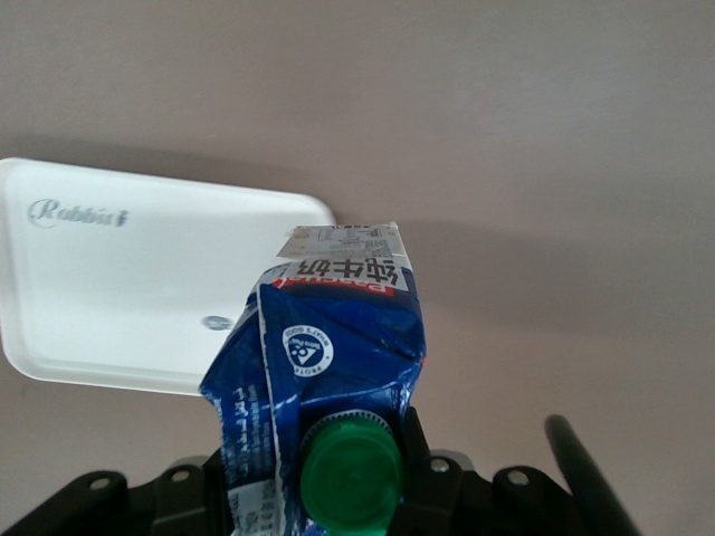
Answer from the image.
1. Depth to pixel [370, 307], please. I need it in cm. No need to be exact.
The camera is 14 cm from pixel [370, 307].
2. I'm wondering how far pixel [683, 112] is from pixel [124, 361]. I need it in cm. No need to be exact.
approx 58 cm
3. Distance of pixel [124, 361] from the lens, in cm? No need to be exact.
Its depth is about 44 cm.
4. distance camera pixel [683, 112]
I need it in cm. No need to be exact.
About 38 cm.
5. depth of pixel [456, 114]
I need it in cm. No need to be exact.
The depth is 37 cm.
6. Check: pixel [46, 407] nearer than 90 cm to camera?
Yep
